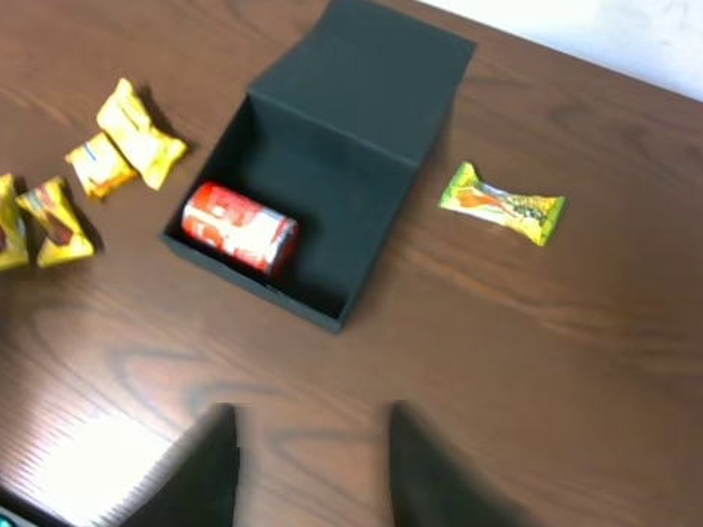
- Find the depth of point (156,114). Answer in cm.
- 57.0 cm
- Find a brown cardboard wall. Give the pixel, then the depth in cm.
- I'd need a view that shows the brown cardboard wall, and this one doesn't.
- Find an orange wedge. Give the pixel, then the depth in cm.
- I'd need a view that shows the orange wedge, and this one doesn't.
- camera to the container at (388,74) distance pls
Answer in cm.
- 59.1 cm
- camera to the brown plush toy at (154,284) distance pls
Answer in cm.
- I don't see a brown plush toy.
